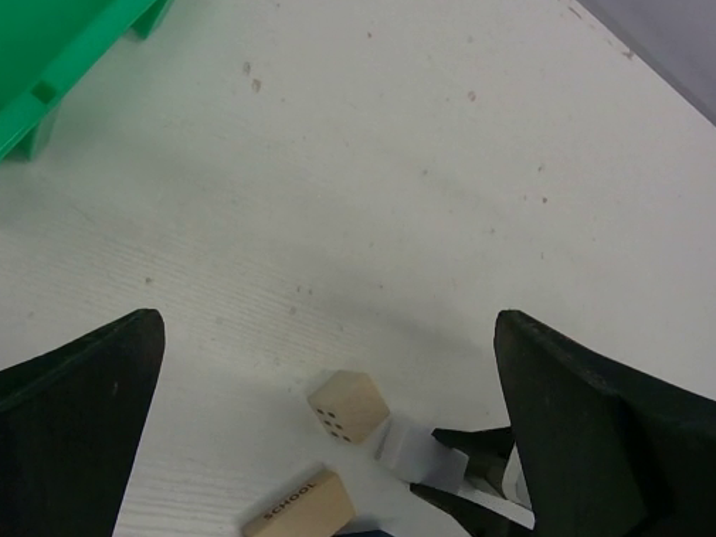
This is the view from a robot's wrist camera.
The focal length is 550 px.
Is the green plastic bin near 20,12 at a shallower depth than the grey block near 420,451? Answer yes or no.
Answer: Yes
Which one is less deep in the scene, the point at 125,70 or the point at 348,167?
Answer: point at 125,70
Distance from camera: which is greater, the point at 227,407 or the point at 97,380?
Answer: point at 227,407
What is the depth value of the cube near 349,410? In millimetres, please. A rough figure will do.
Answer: 311
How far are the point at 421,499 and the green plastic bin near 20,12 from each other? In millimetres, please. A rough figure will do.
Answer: 363
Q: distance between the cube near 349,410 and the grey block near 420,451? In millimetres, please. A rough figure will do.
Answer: 86
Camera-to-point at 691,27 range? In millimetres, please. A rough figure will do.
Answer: 555
